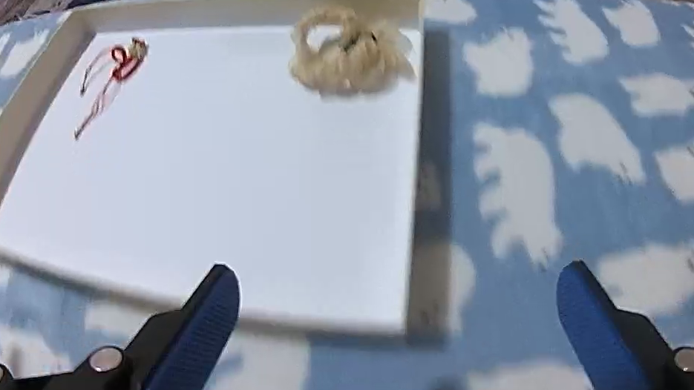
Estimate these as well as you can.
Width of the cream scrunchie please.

roughly 0.075 metres

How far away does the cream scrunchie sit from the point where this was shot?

roughly 0.302 metres

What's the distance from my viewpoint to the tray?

roughly 0.280 metres

